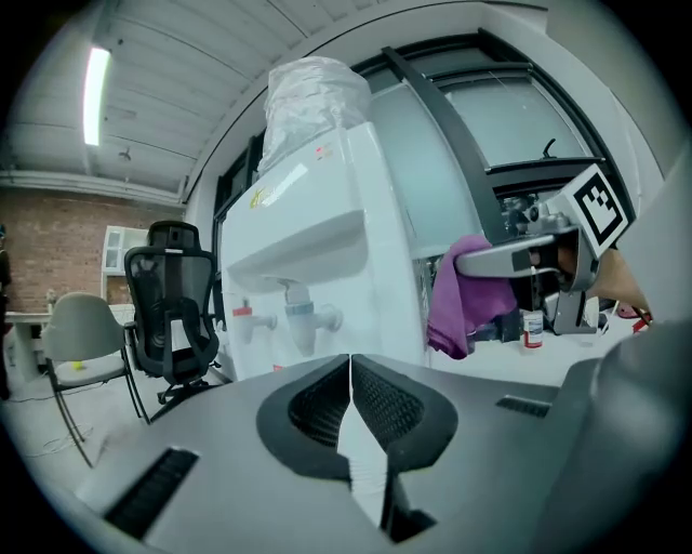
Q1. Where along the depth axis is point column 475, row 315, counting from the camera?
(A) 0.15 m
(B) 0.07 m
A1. A

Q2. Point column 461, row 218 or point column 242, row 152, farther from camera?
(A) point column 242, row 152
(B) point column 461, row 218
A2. A

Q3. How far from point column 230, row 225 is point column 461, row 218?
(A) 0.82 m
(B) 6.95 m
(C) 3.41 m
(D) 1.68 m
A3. A

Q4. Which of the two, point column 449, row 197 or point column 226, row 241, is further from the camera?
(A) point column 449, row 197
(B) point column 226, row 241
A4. A

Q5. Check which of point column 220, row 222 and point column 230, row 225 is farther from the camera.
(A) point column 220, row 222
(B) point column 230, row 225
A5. A

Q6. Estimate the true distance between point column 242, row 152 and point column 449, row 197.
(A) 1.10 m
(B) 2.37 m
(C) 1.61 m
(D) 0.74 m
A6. B

